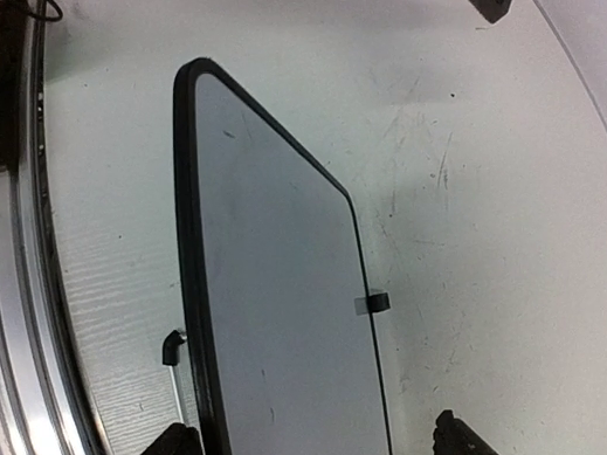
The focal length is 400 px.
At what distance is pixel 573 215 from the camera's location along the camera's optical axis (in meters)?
0.41

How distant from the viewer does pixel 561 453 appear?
1.063ft

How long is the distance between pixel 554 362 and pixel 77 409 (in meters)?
0.44

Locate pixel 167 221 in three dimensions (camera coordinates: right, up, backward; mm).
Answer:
(-103, 5, -294)

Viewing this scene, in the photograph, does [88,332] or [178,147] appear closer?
[178,147]

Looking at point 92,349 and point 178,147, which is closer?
point 178,147

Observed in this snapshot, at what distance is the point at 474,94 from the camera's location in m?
0.42

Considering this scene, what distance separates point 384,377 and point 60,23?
0.44 metres

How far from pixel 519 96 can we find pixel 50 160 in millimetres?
514

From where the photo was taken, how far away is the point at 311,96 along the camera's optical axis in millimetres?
357

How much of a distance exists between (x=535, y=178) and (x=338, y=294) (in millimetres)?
318

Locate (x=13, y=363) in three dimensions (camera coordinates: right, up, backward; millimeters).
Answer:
(-208, -94, -226)

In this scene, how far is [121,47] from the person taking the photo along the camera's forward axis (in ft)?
1.06

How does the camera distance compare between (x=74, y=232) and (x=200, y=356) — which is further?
(x=74, y=232)

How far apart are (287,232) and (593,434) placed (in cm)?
45.2

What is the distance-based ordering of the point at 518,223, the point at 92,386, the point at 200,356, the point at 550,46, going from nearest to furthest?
1. the point at 200,356
2. the point at 92,386
3. the point at 518,223
4. the point at 550,46

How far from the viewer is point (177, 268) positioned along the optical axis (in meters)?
0.29

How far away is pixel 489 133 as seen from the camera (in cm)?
40.4

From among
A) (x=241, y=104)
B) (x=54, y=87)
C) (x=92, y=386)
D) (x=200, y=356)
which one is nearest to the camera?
(x=200, y=356)

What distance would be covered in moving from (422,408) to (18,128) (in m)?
0.41

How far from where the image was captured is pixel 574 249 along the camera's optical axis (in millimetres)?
396

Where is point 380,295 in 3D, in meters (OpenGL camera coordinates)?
(0.060, -0.052, -0.305)

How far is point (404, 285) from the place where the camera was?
0.33m
